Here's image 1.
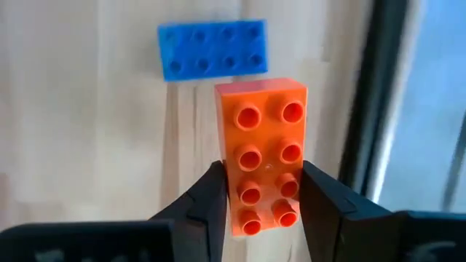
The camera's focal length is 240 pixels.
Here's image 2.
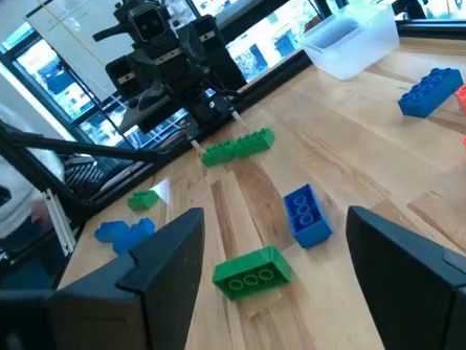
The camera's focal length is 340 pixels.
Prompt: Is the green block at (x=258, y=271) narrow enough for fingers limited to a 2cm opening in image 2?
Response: No

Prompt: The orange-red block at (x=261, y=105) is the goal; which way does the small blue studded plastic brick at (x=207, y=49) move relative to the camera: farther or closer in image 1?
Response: closer

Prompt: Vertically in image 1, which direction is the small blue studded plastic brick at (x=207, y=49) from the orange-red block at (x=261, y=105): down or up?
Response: up

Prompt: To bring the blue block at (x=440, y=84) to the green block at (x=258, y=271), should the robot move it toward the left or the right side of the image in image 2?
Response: left

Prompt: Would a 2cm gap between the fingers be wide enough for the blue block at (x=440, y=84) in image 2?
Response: No

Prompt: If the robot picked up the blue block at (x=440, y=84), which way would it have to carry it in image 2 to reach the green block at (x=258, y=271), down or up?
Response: down

